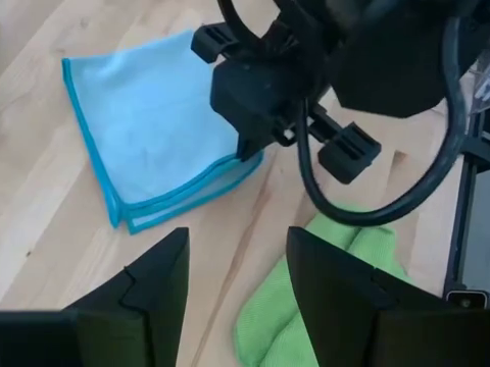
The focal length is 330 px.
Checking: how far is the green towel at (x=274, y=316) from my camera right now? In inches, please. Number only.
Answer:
12.5
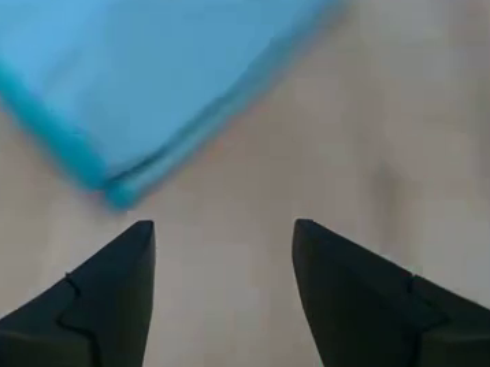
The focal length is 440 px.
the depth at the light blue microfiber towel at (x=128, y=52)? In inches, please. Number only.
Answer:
9.2
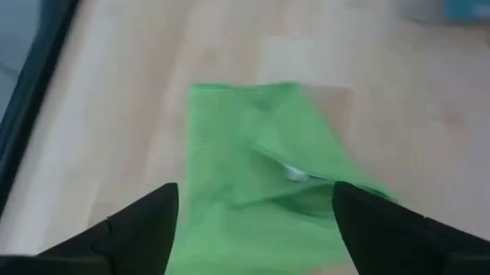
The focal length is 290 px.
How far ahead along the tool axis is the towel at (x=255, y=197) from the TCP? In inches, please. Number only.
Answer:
4.9
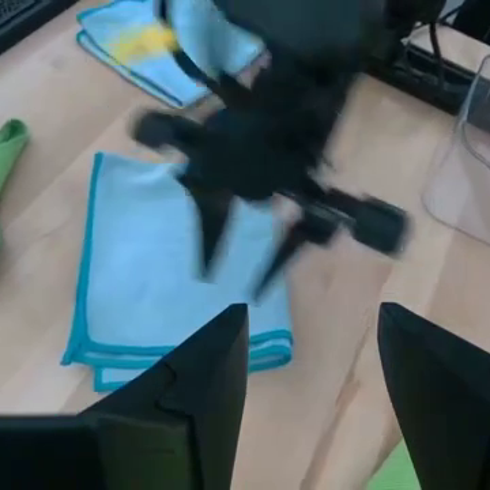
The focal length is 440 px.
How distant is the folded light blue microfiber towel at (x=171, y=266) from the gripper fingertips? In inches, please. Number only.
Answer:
12.2
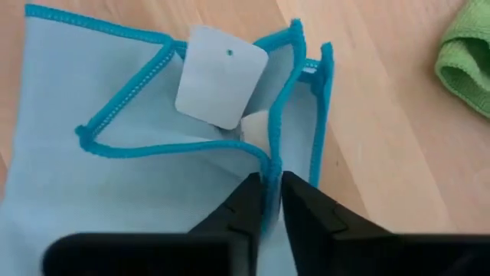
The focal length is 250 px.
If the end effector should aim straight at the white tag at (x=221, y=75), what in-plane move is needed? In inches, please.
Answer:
0.9 left / 1.7 up
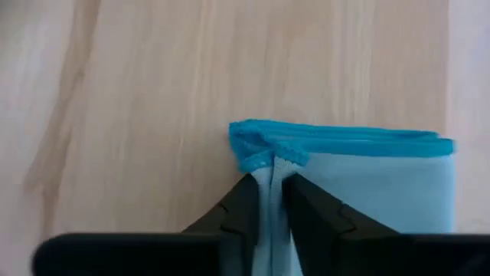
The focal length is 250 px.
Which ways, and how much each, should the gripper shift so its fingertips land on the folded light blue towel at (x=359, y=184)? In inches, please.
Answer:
1.7 right / 0.2 down / 0.1 forward
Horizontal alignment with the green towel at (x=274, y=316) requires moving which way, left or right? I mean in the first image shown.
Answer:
right
